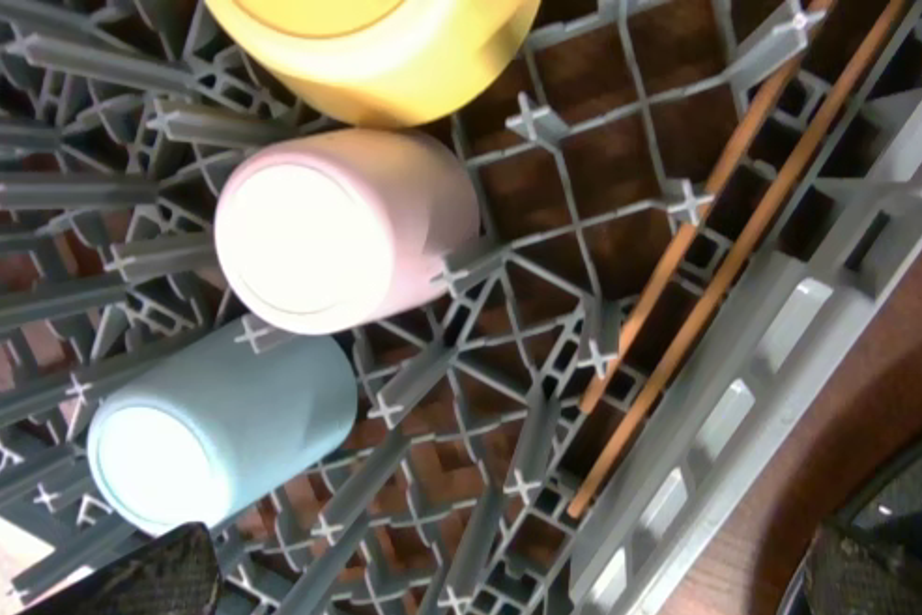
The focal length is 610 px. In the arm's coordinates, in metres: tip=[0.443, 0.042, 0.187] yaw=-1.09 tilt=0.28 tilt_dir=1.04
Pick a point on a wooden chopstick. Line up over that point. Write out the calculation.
Wooden chopstick: at (846, 83)
Spot straight below the gripper: (573, 335)
Gap right in the image ≈ 0.081 m
Gap up in the image ≈ 0.091 m
Image right, in the arm's axes = (cos(yaw), sin(yaw)) = (cos(-1.09), sin(-1.09)) = (0.462, -0.887)
Image up, in the arm's axes = (-sin(yaw), cos(yaw)) = (0.887, 0.462)
Move = gap right × image right + gap up × image up = 0.081 × (0.462, -0.887) + 0.091 × (0.887, 0.462) = (0.118, -0.030) m
Goal = tip + move = (0.443, 0.042) + (0.118, -0.030) = (0.561, 0.012) m
Length of the move = √(0.118² + (-0.030)²) = 0.122 m
Lined up before the move (within 0.02 m)? 0.122 ≥ 0.02, so no
